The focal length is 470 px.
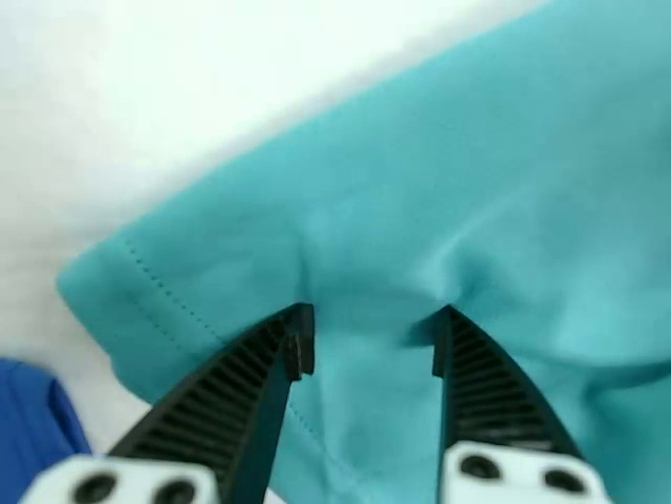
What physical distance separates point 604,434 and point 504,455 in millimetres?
74

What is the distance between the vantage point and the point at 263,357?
10.6 cm

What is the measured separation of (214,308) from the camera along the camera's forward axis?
0.11 m

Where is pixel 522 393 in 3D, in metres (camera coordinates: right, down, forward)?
(0.036, 0.027, 0.092)

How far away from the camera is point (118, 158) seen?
3.79 inches

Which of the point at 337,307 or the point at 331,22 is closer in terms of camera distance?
the point at 331,22

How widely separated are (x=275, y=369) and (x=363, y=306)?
0.03 m

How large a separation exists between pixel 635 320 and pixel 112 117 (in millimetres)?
131

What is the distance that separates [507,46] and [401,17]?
0.073 feet

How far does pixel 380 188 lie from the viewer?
0.338 ft

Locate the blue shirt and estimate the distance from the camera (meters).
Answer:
[31, 440], 0.122 meters

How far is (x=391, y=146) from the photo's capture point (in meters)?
0.10

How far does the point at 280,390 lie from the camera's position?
0.11m

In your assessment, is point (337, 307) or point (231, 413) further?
point (337, 307)

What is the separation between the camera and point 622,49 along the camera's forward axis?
0.304ft

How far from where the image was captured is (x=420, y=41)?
0.09 meters

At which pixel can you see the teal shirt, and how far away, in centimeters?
[503,179], 10.4 centimeters

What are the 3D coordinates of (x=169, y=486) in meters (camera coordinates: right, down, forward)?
(-0.025, 0.036, 0.072)
